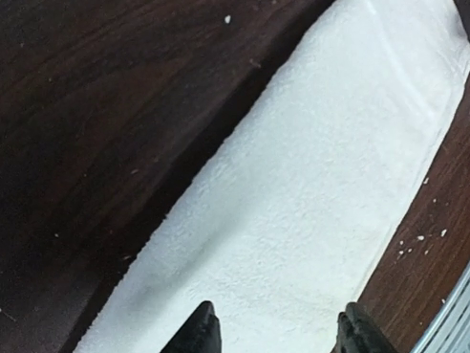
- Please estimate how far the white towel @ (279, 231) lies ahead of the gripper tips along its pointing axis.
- 5.3cm.
